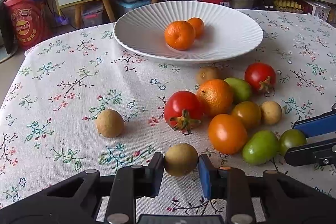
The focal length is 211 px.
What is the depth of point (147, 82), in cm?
24.5
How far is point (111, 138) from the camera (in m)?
0.189
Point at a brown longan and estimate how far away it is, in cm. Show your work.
Location: (181, 159)
Opposite edges: (181, 143), (181, 176)
Apparent size = 176 - 143 = 33 px
Real size ≈ 2.4 cm
Depth = focal length · real size / apparent size = 211 · 2.4 / 33 = 15.3 cm
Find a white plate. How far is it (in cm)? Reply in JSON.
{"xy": [136, 35], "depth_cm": 27.3}
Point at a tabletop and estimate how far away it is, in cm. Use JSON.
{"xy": [60, 97], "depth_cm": 22.6}
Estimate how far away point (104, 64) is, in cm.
27.2
